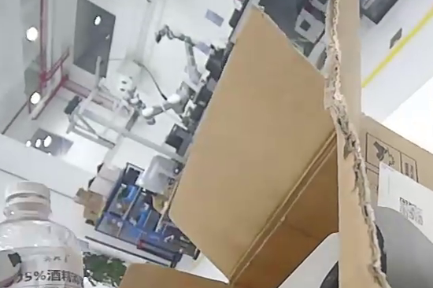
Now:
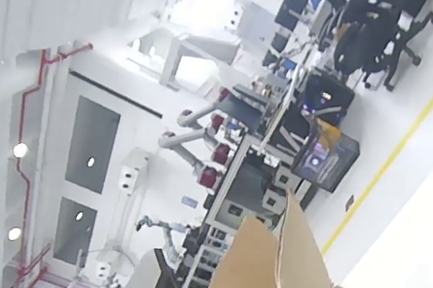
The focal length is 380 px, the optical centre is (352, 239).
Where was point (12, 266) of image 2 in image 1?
[33, 69]
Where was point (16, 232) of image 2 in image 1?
[33, 32]
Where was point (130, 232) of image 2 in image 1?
[150, 44]
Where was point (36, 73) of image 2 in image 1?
out of view
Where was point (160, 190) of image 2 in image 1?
out of view
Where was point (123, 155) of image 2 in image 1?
out of view
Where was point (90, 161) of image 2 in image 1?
out of view
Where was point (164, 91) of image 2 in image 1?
out of view
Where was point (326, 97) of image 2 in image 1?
out of view
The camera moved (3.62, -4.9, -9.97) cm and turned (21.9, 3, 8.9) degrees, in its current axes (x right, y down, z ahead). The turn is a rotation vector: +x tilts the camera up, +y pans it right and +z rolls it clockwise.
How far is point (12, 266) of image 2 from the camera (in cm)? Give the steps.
Match in image 1: (33, 69)
Lens distortion: too large to triangulate
Depth by eye ~ 569.9 cm
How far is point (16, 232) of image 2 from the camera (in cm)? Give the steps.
Match in image 1: (33, 32)
Lens distortion: too large to triangulate
Depth by eye ~ 566.0 cm
